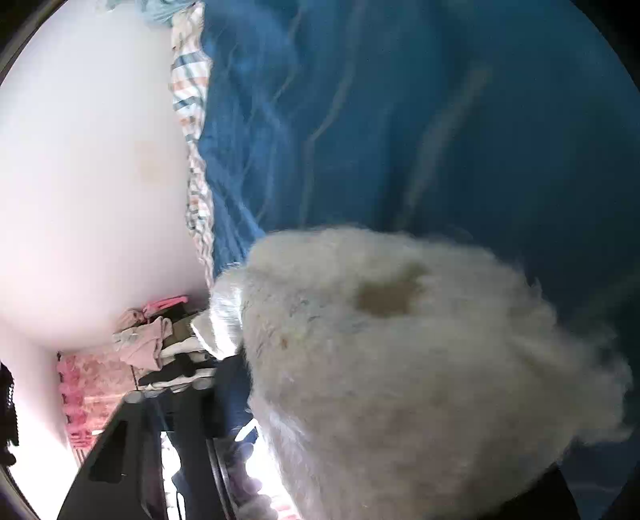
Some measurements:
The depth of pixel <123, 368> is 1.38 m.
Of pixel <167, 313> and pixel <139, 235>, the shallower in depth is pixel <139, 235>.
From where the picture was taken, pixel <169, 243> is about 1.15 m away.
